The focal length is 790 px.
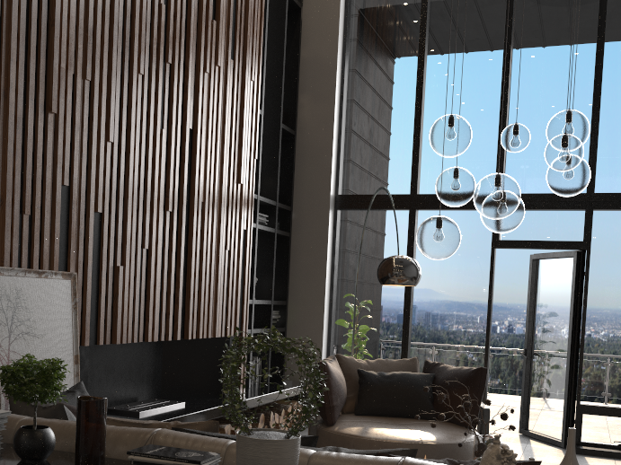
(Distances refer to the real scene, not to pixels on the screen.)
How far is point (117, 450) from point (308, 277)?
5.66 metres

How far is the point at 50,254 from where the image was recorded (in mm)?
4466

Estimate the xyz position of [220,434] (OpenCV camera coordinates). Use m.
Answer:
(-0.37, 0.83, 3.14)

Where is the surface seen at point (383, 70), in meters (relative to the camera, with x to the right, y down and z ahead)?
(0.77, -1.72, 8.81)

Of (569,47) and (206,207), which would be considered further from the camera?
(569,47)

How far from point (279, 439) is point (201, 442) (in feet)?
1.76

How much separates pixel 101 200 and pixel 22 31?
1.11m

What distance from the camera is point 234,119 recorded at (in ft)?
22.4

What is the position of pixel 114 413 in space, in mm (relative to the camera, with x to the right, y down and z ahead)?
(-1428, 1313, 5554)

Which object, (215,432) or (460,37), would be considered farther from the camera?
(460,37)

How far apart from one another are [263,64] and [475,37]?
227cm

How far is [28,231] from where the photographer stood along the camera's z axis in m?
4.29

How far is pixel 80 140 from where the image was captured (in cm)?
475

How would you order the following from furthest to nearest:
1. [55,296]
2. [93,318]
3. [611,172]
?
[611,172]
[93,318]
[55,296]

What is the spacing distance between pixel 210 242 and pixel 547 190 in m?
3.63

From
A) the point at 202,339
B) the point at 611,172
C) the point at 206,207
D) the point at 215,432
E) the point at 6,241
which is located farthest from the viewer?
the point at 611,172

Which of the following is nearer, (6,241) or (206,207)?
(6,241)

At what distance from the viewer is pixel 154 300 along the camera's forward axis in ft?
18.2

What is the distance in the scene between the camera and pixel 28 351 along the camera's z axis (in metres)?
4.15

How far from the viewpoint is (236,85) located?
22.7 ft

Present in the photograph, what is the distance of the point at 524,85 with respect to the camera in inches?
328

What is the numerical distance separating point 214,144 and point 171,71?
811 mm

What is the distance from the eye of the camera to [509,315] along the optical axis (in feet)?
82.3
